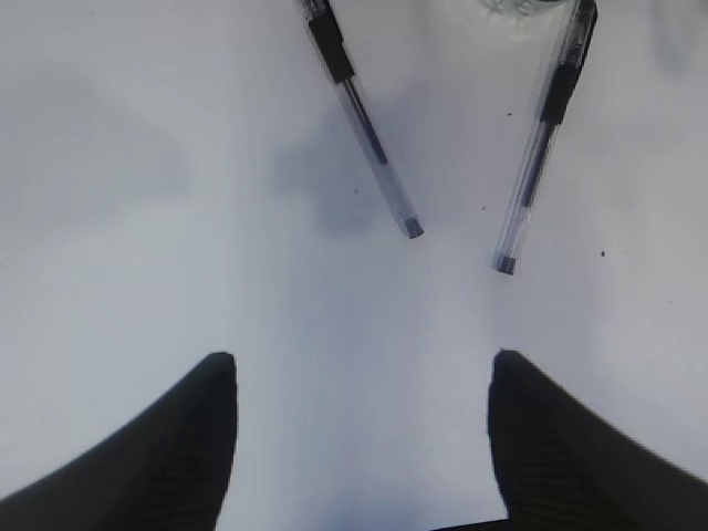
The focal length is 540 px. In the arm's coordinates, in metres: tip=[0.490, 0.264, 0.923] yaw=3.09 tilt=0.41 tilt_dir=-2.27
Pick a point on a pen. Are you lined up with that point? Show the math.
Pen: at (323, 24)
Spot straight below the gripper: (283, 299)
Gap right in the picture ≈ 0.017 m
Gap up in the picture ≈ 0.129 m
Picture right, in the arm's axes = (cos(yaw), sin(yaw)) = (cos(3.09), sin(3.09)) = (-0.999, 0.052)
Picture up, in the arm's axes = (-sin(yaw), cos(yaw)) = (-0.052, -0.999)
Move = gap right * picture right + gap up * picture up = 0.017 * (-0.999, 0.052) + 0.129 * (-0.052, -0.999) = (-0.024, -0.128) m
New position = tip + move = (0.490, 0.264) + (-0.024, -0.128) = (0.466, 0.136) m
Distance to move = sqrt((-0.024)^2 + (-0.128)^2) = 0.130 m
Lined up (within 0.02 m)? 0.130 >= 0.02, so no
